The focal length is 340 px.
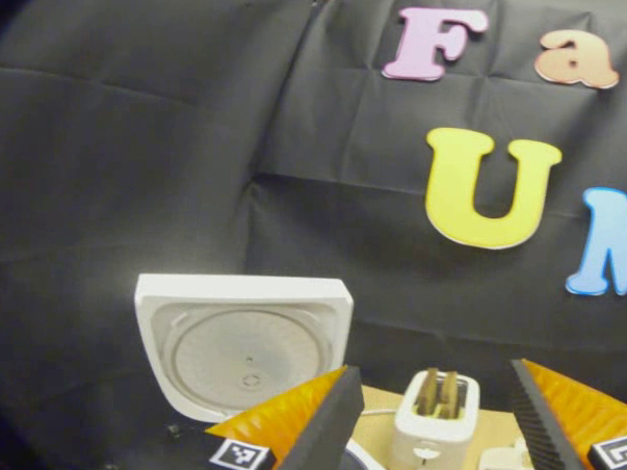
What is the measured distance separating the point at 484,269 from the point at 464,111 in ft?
1.629

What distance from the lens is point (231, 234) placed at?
3.325 ft

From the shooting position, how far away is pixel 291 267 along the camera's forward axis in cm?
100.8

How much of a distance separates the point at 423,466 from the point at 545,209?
2.394 feet

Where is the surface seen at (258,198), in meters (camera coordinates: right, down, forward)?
(-0.181, -0.129, 1.051)

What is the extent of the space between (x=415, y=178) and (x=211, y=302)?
2.223ft

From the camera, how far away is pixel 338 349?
1.392 ft

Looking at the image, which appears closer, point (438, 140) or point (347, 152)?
point (438, 140)

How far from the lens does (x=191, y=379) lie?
36.3 centimetres

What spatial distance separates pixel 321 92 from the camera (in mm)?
966

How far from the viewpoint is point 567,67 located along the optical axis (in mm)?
625

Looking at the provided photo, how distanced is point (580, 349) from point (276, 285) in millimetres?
842

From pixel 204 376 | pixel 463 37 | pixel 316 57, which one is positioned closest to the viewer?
pixel 204 376

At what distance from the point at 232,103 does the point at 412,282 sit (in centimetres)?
78.5

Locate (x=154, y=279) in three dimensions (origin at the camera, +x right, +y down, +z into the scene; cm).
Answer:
(-17.3, 5.1, 32.1)

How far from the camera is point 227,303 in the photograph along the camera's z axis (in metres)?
0.338

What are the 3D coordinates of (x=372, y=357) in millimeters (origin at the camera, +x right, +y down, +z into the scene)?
(153, 413, 920)

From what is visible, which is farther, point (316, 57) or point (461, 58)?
point (316, 57)

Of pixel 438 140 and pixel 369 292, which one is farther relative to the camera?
pixel 369 292

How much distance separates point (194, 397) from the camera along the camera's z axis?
0.376m

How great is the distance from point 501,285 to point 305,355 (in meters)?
0.593

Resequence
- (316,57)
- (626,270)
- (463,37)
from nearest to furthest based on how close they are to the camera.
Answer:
(626,270) < (463,37) < (316,57)

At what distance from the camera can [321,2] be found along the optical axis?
3.315ft
